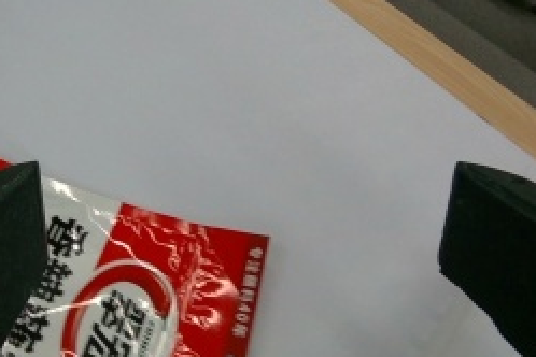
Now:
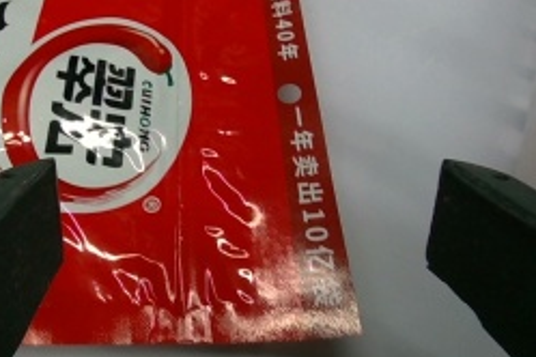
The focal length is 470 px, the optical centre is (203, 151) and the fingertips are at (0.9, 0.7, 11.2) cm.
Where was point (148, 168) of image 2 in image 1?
out of view
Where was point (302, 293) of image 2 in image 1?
out of view
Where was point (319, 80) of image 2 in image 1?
[251, 356]
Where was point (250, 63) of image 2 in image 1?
[214, 331]
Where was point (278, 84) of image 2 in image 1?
[225, 353]
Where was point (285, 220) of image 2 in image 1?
out of view
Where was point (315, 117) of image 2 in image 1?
out of view
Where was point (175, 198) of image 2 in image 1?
out of view
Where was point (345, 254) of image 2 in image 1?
out of view
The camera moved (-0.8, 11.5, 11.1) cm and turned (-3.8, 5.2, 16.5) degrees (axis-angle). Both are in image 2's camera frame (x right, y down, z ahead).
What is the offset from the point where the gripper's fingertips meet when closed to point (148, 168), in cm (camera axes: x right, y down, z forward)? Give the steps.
Same point in image 1: out of view, so can't triangulate
Estimated depth ≈ 14.8 cm
Right of the camera = (x - centre x) · depth / focal length = (148 - 203) · 14.8 / 470 = -1.7 cm
Down from the camera = (y - centre y) · depth / focal length = (168 - 151) · 14.8 / 470 = 0.5 cm
From the fingertips = (right, down, depth) - fingertips = (-1.7, 0.5, 14.8) - (0.9, 0.7, 11.2) = (-2.6, -0.2, 3.6) cm
Would closing now pinch that exact spot? no
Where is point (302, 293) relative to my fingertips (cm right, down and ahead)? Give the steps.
Same point in image 1: out of view, so can't triangulate
Estimated depth ≈ 12.7 cm
Right of the camera = (x - centre x) · depth / focal length = (302 - 203) · 12.7 / 470 = 2.7 cm
Down from the camera = (y - centre y) · depth / focal length = (293 - 151) · 12.7 / 470 = 3.8 cm
From the fingertips = (right, down, depth) - fingertips = (2.7, 3.8, 12.7) - (0.9, 0.7, 11.2) = (1.8, 3.1, 1.5) cm
Would closing now pinch that exact spot? no
